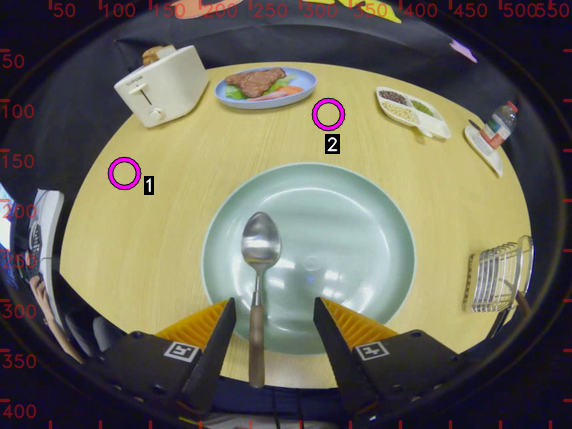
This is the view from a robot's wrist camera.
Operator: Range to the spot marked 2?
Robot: Somewhere near 28.2 cm.
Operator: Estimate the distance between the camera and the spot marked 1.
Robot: Roughly 25.6 cm from the viewpoint.
